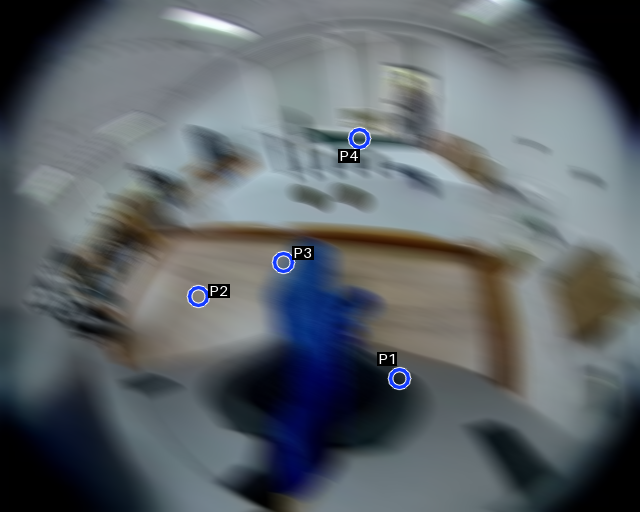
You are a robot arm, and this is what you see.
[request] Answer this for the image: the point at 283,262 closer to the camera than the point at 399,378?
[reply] no
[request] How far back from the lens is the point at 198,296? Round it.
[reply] 16 cm
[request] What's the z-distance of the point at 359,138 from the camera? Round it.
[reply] 156 cm
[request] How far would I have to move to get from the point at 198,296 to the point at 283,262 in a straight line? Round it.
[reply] 12 cm
